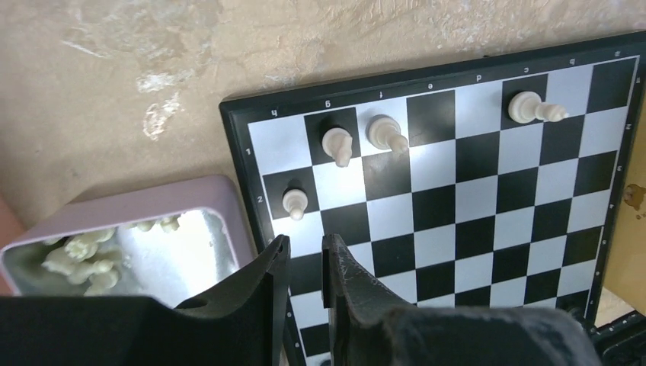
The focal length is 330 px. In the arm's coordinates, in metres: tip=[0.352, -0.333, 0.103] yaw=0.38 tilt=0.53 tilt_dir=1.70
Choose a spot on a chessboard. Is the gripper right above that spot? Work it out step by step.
Chessboard: pixel (469, 216)
Spot straight below the gripper: (300, 195)
Error right in the image ≈ 0.122 m
Error up in the image ≈ -0.024 m
Image right, in the arm's axes = (cos(yaw), sin(yaw)) = (cos(0.38), sin(0.38)) = (0.929, 0.371)
Image up, in the arm's axes = (-sin(yaw), cos(yaw)) = (-0.371, 0.929)
Move = error right * image right + error up * image up = 0.122 * (0.929, 0.371) + (-0.024) * (-0.371, 0.929) = (0.122, 0.023) m
Target = tip + move = (0.352, -0.333) + (0.122, 0.023) = (0.474, -0.310) m
Length of the move = sqrt(0.122^2 + 0.023^2) = 0.124 m
Lined up (within 0.02 m)? 0.124 >= 0.02, so no
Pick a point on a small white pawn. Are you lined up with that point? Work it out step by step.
Small white pawn: pixel (528, 108)
Spot straight below the gripper: (300, 195)
Error right in the image ≈ 0.140 m
Error up in the image ≈ 0.054 m
Image right, in the arm's axes = (cos(yaw), sin(yaw)) = (cos(0.38), sin(0.38)) = (0.929, 0.371)
Image up, in the arm's axes = (-sin(yaw), cos(yaw)) = (-0.371, 0.929)
Move = error right * image right + error up * image up = 0.140 * (0.929, 0.371) + 0.054 * (-0.371, 0.929) = (0.110, 0.102) m
Target = tip + move = (0.352, -0.333) + (0.110, 0.102) = (0.462, -0.231) m
Length of the move = sqrt(0.110^2 + 0.102^2) = 0.150 m
Lined up (within 0.02 m)? 0.150 >= 0.02, so no
